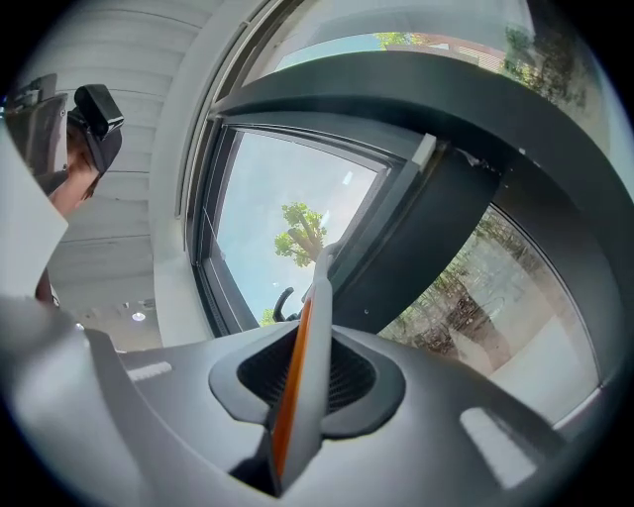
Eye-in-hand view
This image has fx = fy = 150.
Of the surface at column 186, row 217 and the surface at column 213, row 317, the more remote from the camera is the surface at column 186, row 217.
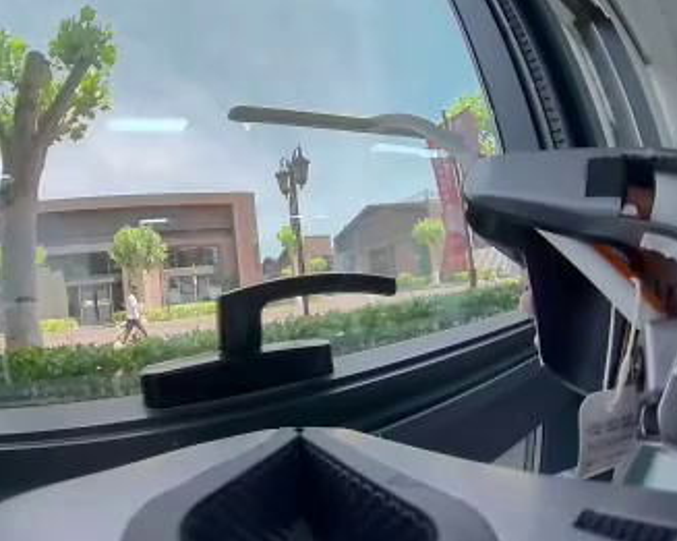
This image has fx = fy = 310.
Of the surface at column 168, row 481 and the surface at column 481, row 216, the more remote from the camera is the surface at column 481, row 216.
